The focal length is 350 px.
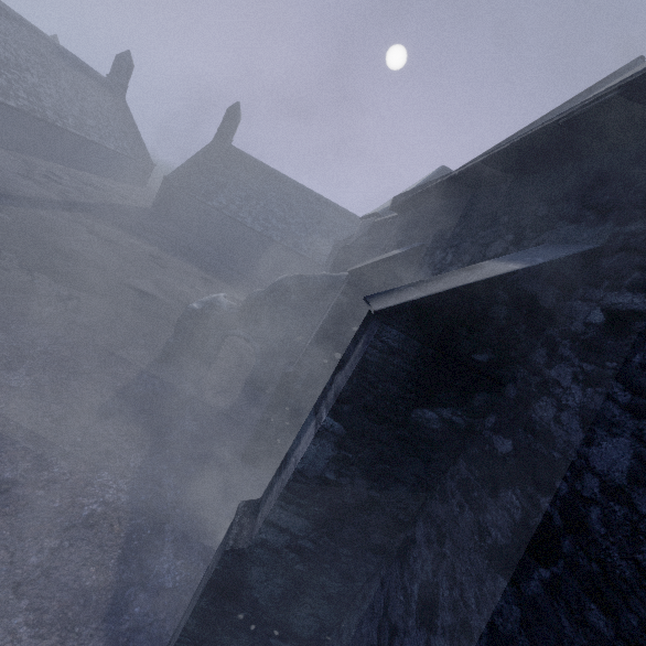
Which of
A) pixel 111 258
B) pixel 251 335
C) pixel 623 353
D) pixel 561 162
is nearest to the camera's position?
pixel 623 353

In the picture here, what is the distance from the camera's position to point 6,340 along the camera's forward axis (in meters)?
7.54

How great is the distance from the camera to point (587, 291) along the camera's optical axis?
2.42m

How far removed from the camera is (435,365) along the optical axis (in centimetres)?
272

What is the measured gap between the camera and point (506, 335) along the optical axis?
2.63 m

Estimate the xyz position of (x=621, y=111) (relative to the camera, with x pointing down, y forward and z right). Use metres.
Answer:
(-1.50, 2.48, 2.11)

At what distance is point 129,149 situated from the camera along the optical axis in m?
38.9

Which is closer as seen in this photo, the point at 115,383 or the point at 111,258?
the point at 115,383

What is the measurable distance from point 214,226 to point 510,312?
1324 inches

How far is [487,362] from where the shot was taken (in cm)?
268

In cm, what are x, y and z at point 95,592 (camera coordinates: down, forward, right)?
(331, 441, -281)

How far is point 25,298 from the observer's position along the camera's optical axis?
30.6ft

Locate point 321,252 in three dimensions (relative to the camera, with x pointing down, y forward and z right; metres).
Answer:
(-6.89, 34.25, -0.17)

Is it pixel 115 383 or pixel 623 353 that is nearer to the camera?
pixel 623 353

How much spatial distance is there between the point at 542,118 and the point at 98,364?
545 inches

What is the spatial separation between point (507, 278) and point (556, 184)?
166 cm

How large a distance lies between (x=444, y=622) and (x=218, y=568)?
199 centimetres

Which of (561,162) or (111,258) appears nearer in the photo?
(561,162)

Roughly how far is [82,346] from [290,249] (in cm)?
2583

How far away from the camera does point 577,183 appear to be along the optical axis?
3115 mm

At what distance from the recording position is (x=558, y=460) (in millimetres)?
2032

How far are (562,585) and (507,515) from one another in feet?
1.55

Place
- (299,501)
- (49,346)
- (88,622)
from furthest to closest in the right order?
1. (49,346)
2. (88,622)
3. (299,501)
